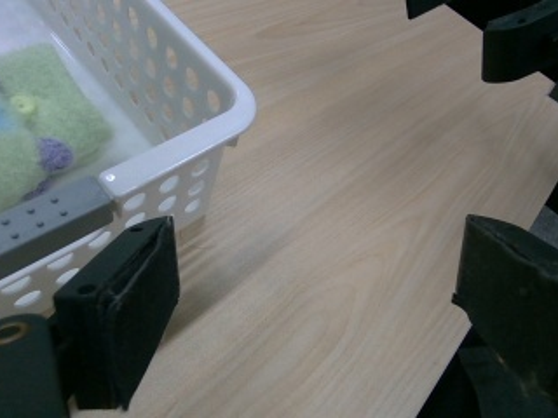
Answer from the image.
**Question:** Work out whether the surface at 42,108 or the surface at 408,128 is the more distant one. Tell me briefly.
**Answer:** Looks like the surface at 408,128.

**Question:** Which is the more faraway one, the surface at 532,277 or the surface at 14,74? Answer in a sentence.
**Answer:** The surface at 14,74 is deeper.

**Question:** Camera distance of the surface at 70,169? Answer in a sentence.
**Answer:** Its depth is about 7.5 inches.

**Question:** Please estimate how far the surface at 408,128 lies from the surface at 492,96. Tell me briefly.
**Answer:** About 5.0 inches, straight-line.

